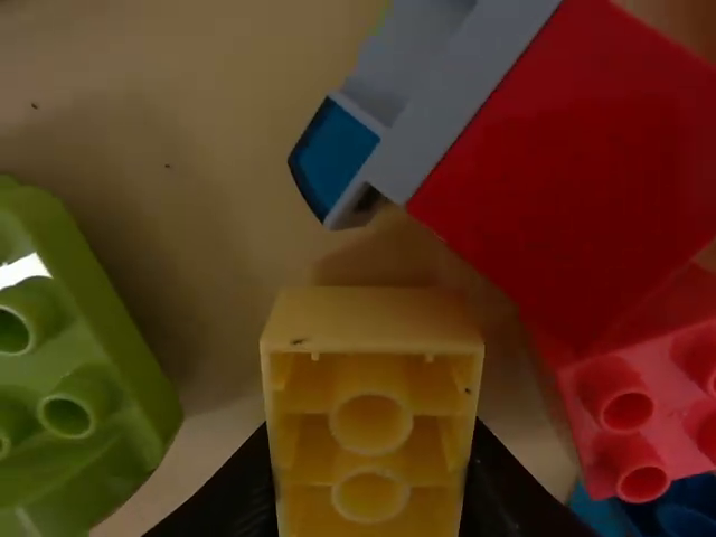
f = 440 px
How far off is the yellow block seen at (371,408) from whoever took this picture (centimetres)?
7.2 cm.
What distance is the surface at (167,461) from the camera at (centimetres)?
10.7 cm.
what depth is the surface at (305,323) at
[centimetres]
7.2 cm.
